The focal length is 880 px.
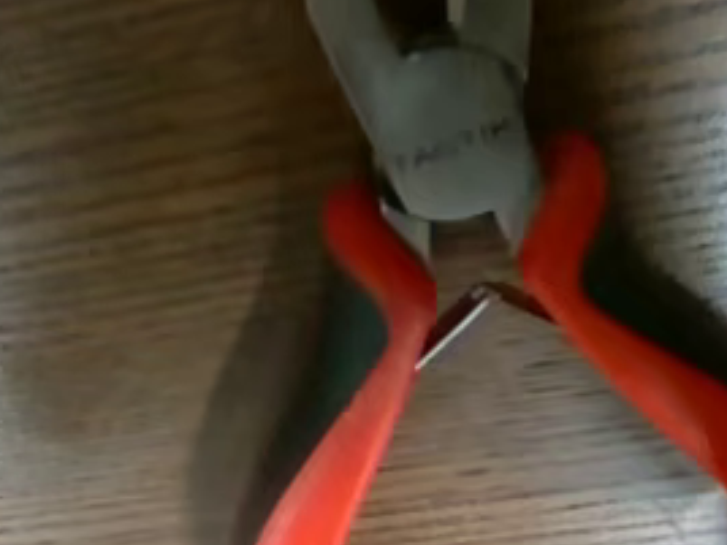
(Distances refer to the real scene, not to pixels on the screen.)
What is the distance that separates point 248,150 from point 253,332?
0.021 metres

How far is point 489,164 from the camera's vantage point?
0.242ft

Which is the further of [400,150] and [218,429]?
[218,429]

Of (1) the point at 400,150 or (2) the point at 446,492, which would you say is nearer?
(1) the point at 400,150

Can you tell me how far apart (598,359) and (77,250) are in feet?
0.172

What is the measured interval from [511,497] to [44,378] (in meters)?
0.057

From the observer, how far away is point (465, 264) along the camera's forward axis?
8.6 cm

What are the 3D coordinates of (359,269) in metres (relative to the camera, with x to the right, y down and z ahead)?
(0.000, 0.000, 0.078)

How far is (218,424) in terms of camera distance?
10.1cm

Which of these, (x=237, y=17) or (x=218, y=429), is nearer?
(x=237, y=17)

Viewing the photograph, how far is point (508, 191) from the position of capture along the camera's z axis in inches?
2.96

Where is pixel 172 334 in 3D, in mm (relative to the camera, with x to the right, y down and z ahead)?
(-21, 7, 95)

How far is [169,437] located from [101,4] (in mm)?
50

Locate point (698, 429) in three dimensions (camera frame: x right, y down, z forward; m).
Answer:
(0.032, 0.015, 0.084)

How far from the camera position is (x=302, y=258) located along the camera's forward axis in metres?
0.090

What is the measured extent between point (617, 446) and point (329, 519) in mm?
35

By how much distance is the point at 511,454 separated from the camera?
10.3 centimetres

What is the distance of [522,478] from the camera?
0.105m

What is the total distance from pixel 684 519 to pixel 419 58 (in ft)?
0.232

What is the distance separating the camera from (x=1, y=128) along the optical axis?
8.3cm

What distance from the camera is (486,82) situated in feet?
0.230
